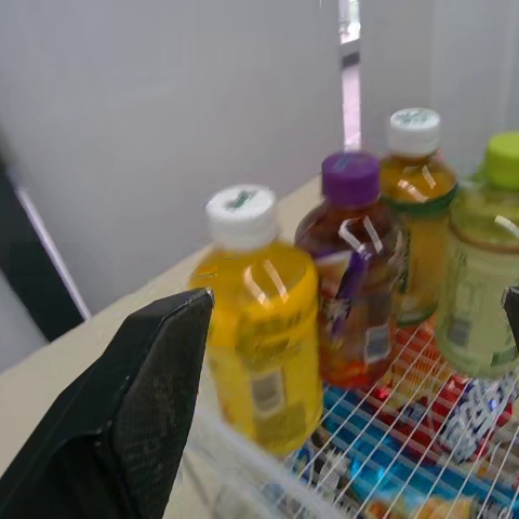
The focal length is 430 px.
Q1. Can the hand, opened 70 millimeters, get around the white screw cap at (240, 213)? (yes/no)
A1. Yes

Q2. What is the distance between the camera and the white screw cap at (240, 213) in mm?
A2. 181 millimeters

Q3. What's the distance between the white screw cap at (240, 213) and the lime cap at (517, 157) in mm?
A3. 135 millimeters

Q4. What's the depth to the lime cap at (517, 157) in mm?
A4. 206 millimeters

